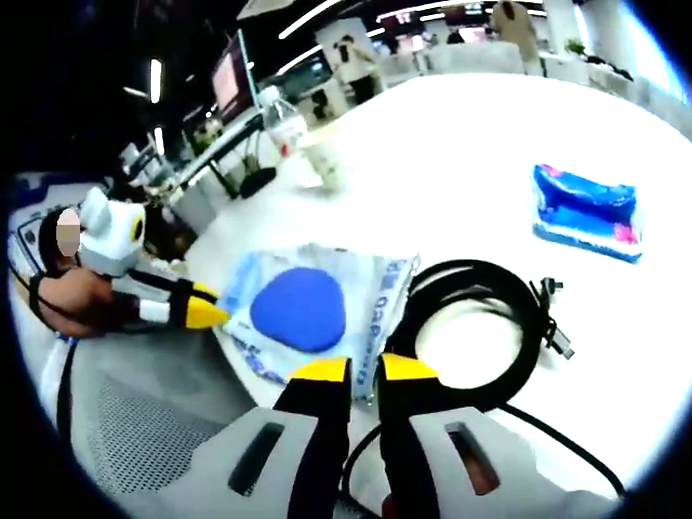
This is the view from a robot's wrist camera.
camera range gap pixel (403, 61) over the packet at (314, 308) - 73 inches
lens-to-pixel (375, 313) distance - 6 inches
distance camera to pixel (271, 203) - 15 inches
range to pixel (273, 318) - 7 inches
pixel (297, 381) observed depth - 3 inches
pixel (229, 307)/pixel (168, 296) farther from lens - pixel (229, 307)
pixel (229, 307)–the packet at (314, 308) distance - 4 inches
